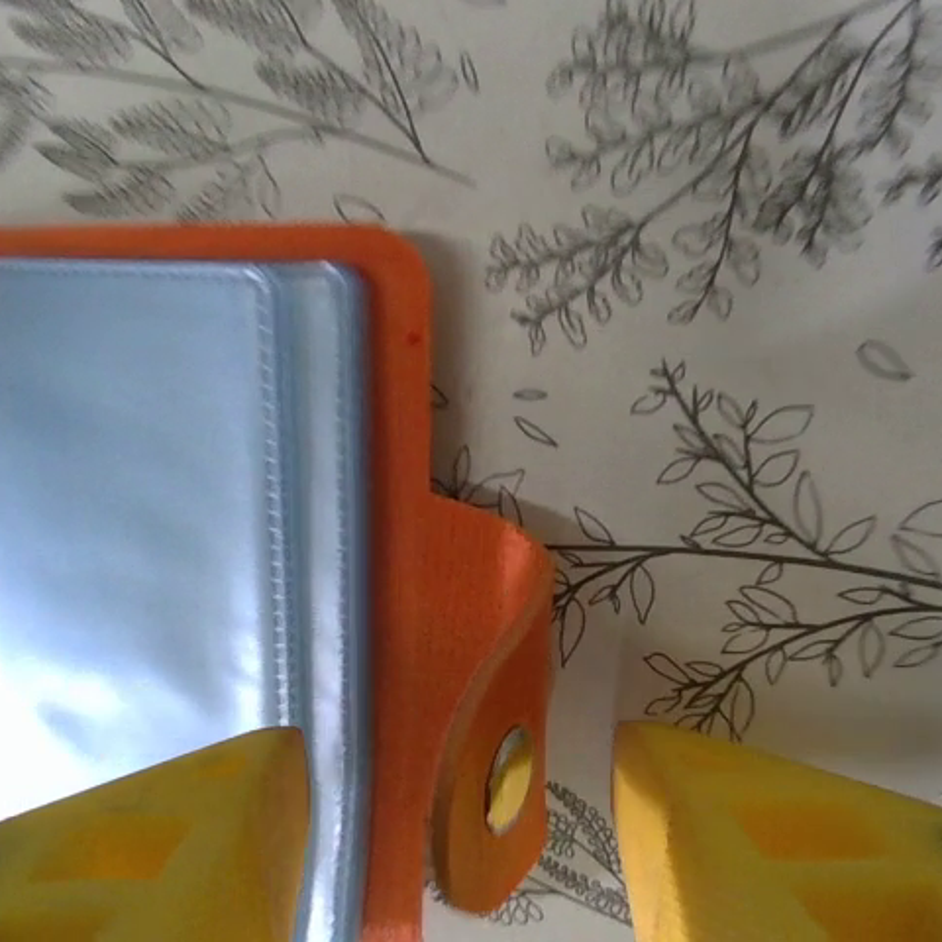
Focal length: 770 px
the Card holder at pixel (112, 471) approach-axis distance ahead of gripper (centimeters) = 3
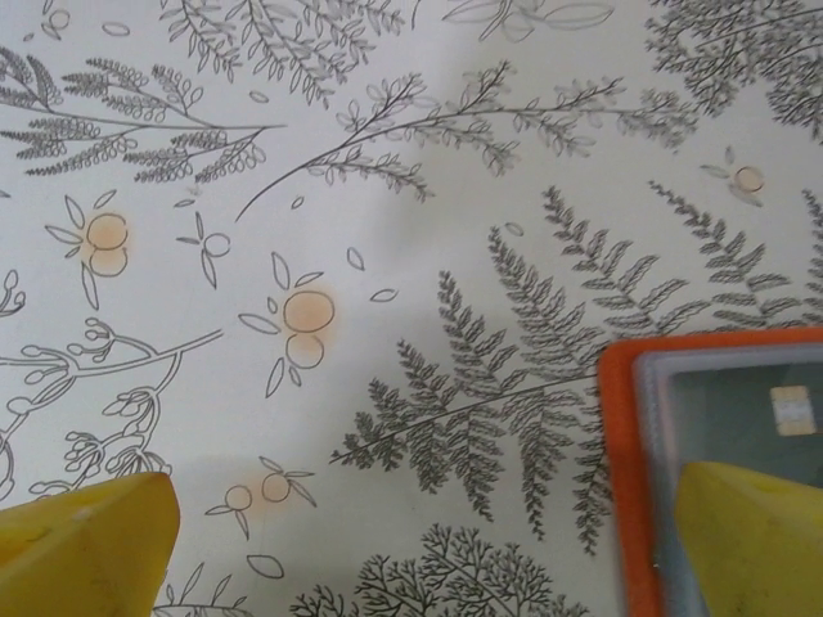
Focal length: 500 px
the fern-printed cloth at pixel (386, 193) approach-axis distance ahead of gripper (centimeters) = 7
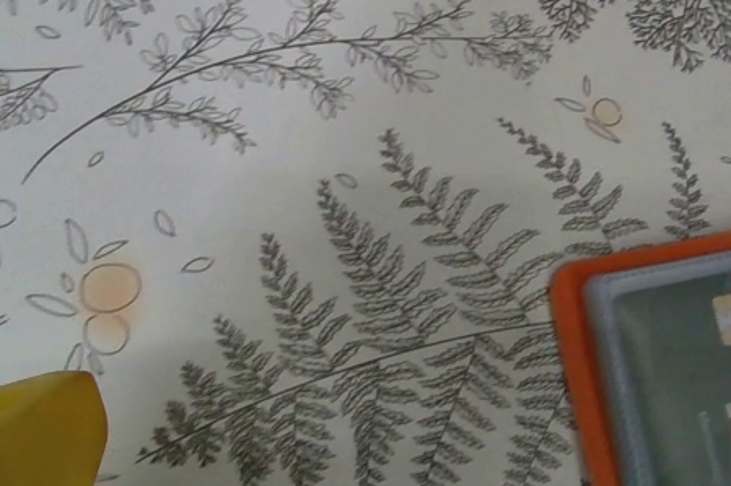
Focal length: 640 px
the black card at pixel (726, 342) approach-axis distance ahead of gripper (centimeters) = 4
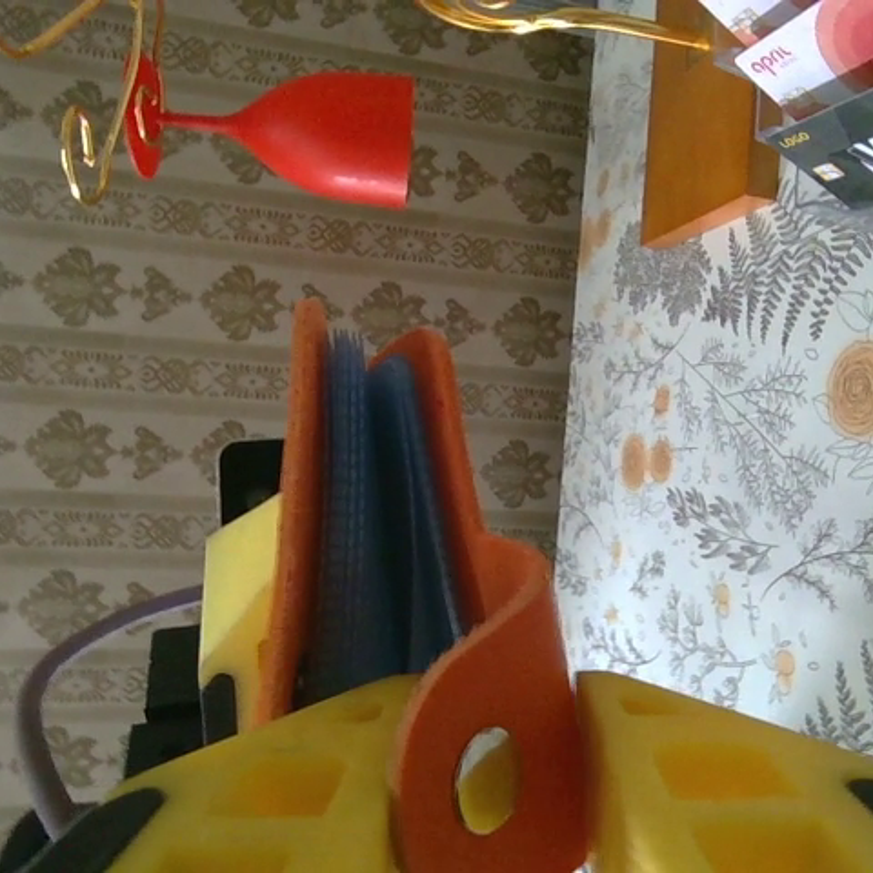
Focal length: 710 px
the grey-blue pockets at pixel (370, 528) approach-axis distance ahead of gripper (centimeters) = 2
